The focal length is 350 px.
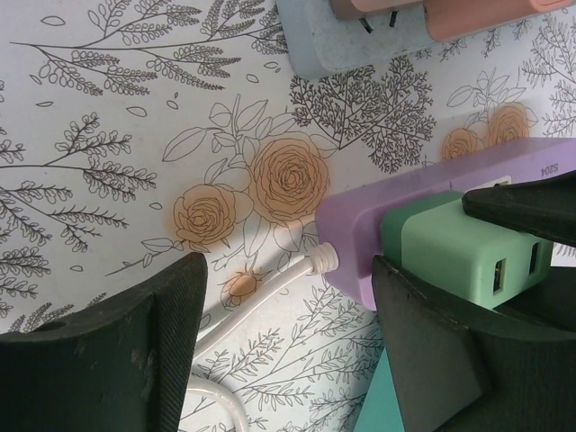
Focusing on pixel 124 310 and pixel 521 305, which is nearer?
pixel 124 310

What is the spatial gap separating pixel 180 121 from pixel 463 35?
119mm

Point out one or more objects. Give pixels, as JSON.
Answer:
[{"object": "white cable", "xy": [270, 292]}]

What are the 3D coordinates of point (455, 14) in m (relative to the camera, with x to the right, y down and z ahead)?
(0.064, -0.076, 0.131)

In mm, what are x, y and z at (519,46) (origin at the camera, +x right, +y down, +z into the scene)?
(138, -100, 205)

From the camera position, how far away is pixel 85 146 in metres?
0.128

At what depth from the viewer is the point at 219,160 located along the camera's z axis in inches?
5.85

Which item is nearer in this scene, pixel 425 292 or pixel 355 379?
pixel 425 292

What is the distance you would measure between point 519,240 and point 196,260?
0.369 ft

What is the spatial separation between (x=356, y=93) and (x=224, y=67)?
64mm

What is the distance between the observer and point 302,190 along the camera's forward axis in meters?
0.167

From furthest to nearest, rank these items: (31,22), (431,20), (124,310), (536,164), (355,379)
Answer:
(355,379)
(536,164)
(431,20)
(31,22)
(124,310)

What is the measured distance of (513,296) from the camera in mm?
119

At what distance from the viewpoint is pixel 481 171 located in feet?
0.544

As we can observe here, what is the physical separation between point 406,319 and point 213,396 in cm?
10.7

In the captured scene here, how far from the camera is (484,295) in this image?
4.39 inches

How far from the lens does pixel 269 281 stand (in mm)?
162

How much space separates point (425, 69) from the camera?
181 millimetres
